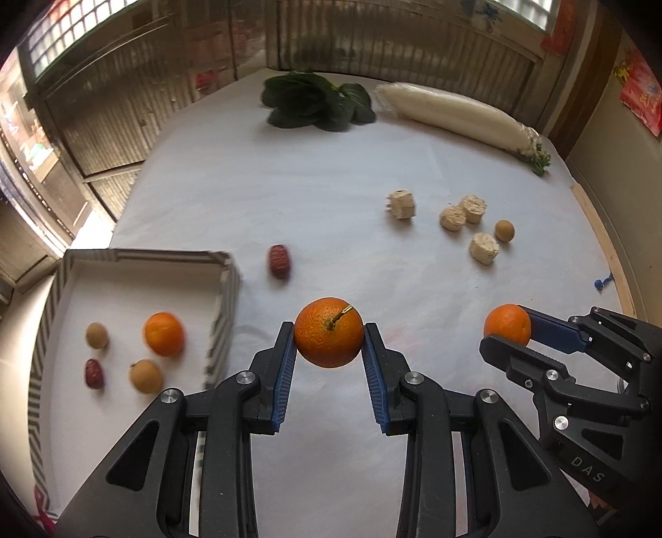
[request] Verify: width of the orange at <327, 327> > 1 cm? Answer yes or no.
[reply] yes
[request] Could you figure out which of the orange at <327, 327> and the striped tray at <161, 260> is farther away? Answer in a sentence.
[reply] Of the two, the orange at <327, 327> and the striped tray at <161, 260>, the farther is the striped tray.
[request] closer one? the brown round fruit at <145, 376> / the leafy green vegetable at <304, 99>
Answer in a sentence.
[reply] Looking at the brown round fruit at <145, 376> and the leafy green vegetable at <304, 99>, what sits nearer the lens is the brown round fruit.
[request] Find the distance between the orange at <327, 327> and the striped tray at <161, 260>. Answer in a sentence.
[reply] The distance of the orange at <327, 327> from the striped tray at <161, 260> is about 16.3 cm.
